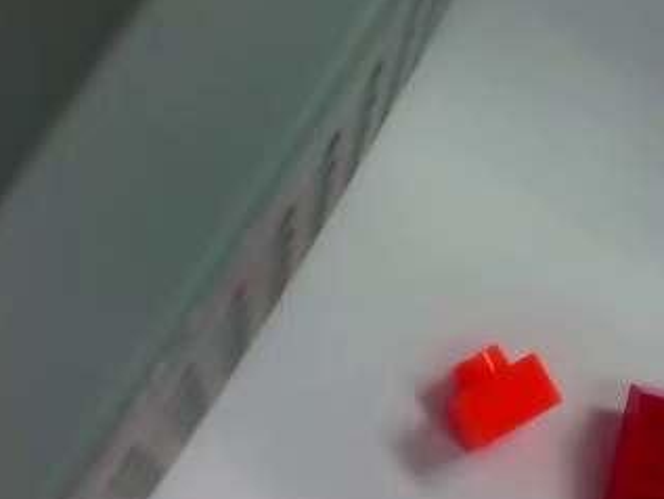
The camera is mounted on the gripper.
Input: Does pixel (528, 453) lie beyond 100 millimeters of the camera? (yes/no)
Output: yes
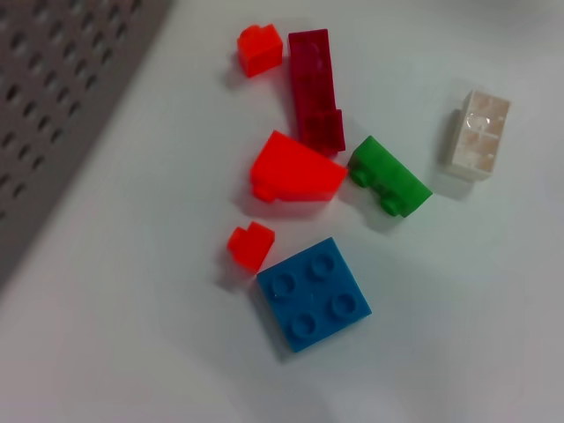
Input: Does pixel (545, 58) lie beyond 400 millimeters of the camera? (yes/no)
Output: no
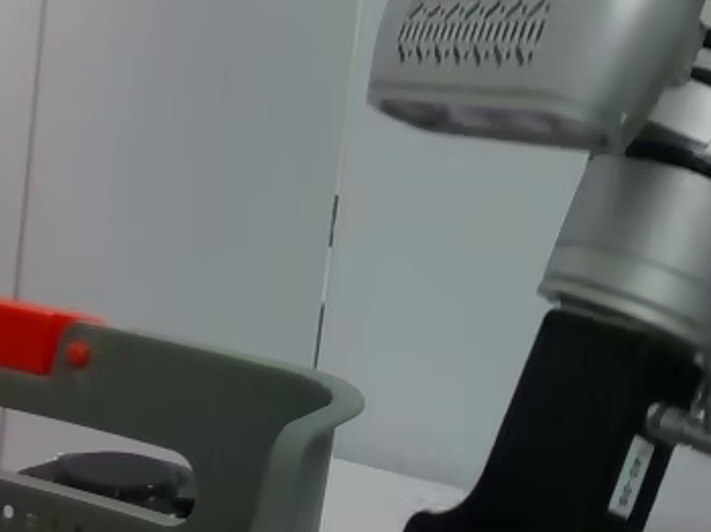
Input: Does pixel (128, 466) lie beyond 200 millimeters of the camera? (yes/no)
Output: yes
